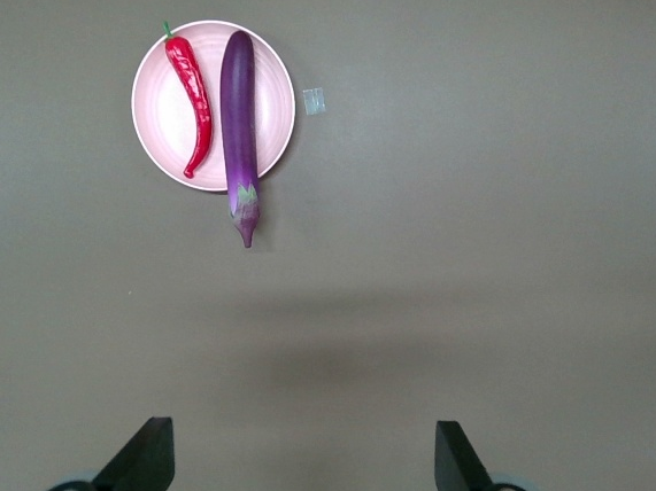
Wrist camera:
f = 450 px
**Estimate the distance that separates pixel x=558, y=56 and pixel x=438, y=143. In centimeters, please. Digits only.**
17.6

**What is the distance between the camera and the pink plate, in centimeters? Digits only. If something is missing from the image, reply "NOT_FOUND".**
56.2

